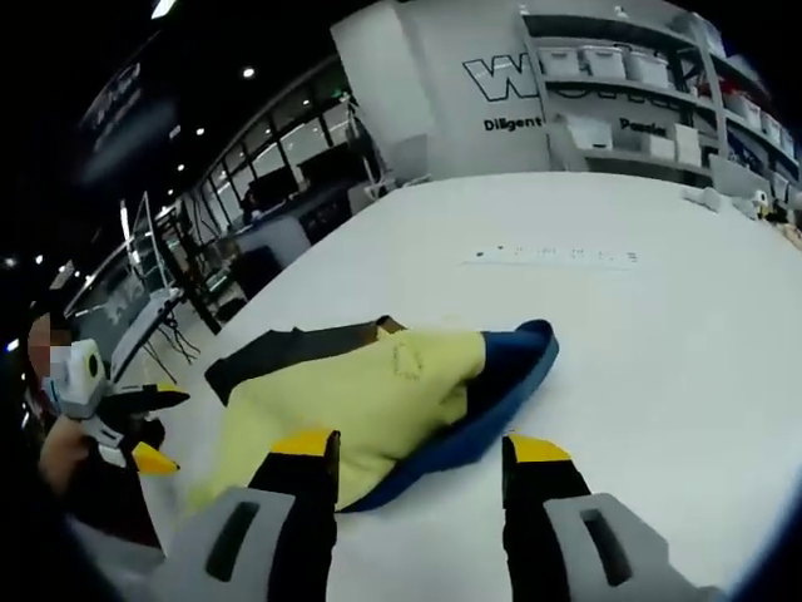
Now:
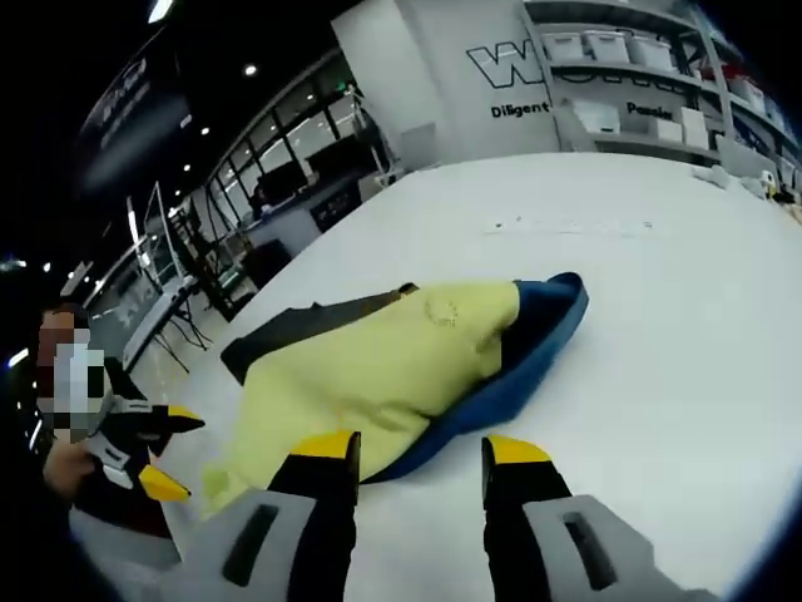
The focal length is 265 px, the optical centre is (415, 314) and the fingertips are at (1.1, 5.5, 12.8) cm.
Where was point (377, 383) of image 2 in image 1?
[347, 424]
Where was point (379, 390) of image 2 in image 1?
[348, 431]
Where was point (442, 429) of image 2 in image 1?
[407, 471]
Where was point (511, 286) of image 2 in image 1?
[478, 338]
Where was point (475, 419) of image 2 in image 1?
[438, 465]
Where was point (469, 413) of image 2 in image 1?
[433, 457]
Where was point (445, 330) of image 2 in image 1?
[414, 379]
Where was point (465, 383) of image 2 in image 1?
[429, 429]
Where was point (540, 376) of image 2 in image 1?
[504, 424]
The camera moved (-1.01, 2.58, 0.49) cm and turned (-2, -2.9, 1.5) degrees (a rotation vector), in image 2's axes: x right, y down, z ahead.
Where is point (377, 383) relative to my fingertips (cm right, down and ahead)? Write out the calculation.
Match in image 1: (347, 424)
Lens distortion: too large to triangulate
Estimated depth: about 15.1 cm
Right of the camera = (x - centre x) * depth / focal length = (377 - 415) * 15.1 / 265 = -2.2 cm
Down from the camera = (y - centre y) * depth / focal length = (383 - 314) * 15.1 / 265 = 3.9 cm
From the fingertips = (right, down, depth) - fingertips = (-2.2, 3.9, 15.1) - (1.1, 5.5, 12.8) = (-3.3, -1.6, 2.3) cm
If I closed now, would that point be between the fingertips? no
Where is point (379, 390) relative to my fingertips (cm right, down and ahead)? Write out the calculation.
Match in image 1: (348, 431)
Lens distortion: too large to triangulate
Estimated depth: about 14.8 cm
Right of the camera: about -2.1 cm
Down from the camera: about 4.4 cm
From the fingertips = (right, down, depth) - fingertips = (-2.1, 4.4, 14.8) - (1.1, 5.5, 12.8) = (-3.2, -1.1, 2.0) cm
If I closed now, would that point be between the fingertips? no
